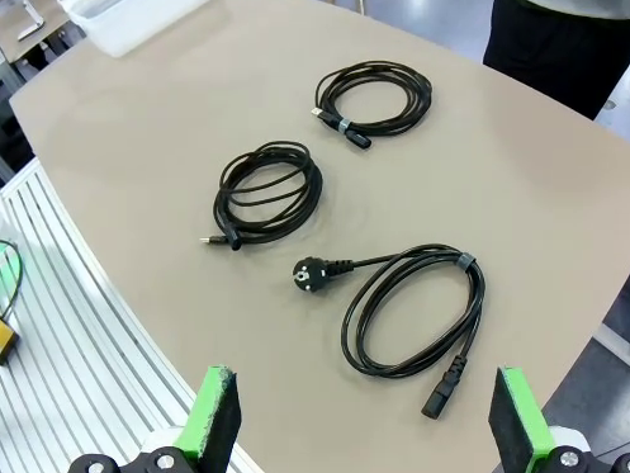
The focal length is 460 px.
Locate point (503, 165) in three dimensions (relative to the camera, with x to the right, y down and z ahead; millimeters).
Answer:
(231, -90, 524)

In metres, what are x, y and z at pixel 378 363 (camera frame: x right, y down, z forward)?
(0.060, 0.122, 0.423)

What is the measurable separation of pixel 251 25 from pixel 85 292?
22.59 inches

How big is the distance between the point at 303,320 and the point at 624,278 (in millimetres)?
354

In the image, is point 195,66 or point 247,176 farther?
point 195,66

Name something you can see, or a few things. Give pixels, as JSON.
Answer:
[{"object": "plugged cable", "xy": [413, 313]}]

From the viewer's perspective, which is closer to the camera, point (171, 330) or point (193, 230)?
point (171, 330)

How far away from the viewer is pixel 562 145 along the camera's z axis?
526 mm

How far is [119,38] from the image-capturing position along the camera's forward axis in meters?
0.81

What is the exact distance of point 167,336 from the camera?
0.48 m

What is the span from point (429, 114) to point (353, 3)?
225.2 cm

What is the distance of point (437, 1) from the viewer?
7.777 feet

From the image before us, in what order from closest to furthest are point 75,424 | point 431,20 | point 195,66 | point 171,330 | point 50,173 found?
point 171,330 → point 75,424 → point 50,173 → point 195,66 → point 431,20

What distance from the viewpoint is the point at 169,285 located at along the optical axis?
0.52m

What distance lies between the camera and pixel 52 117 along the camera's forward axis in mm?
797

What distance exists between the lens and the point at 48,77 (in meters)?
0.90

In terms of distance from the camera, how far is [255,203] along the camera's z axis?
0.51 metres

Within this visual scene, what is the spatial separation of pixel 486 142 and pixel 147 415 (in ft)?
1.95
